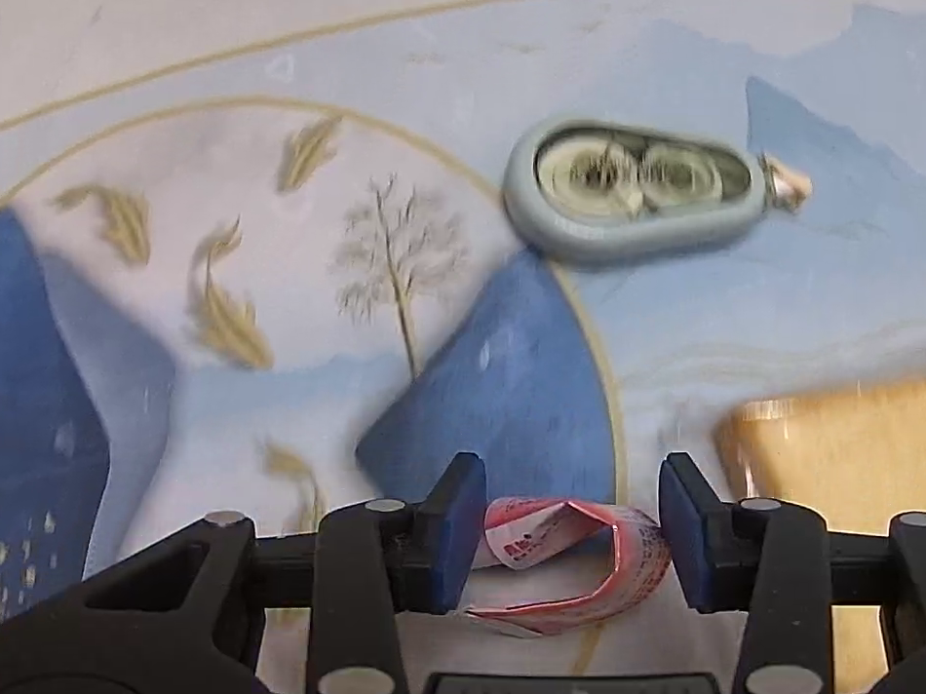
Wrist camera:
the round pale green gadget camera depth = 0.22 metres.
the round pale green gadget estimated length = 0.08 metres.
